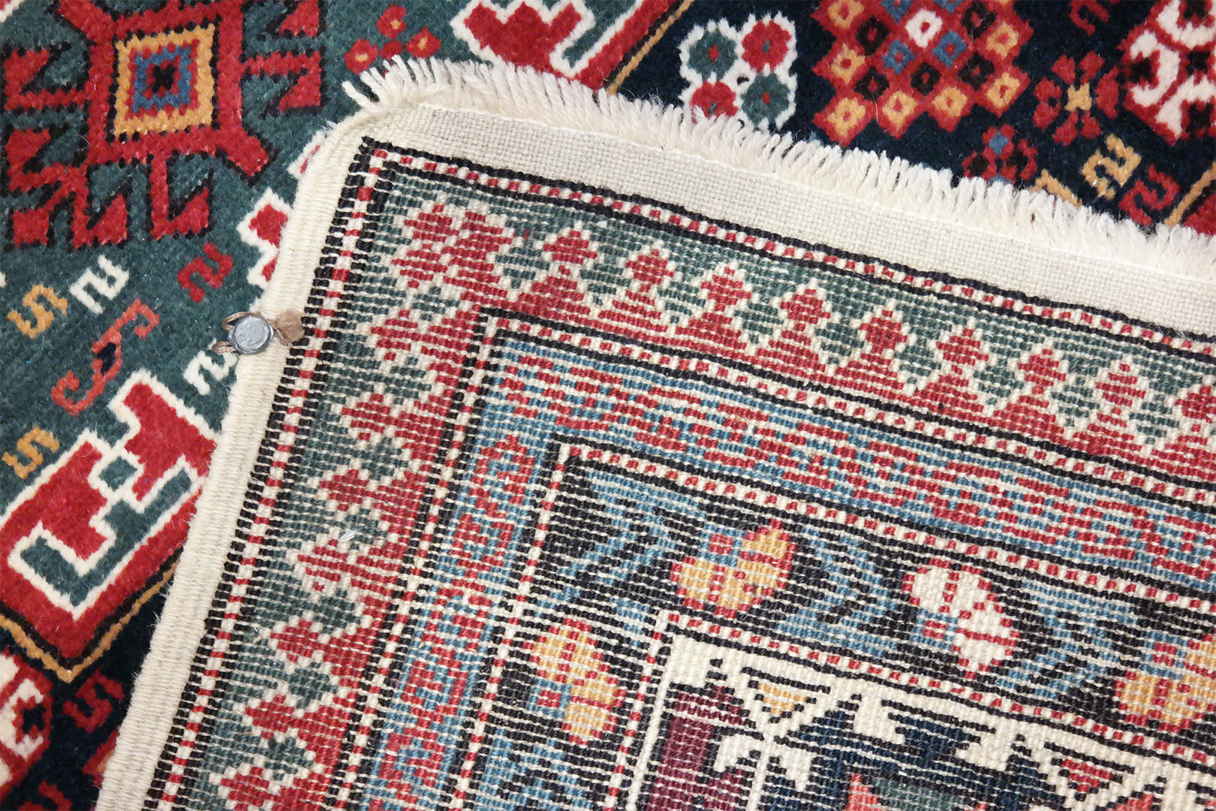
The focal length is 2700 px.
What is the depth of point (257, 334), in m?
0.757
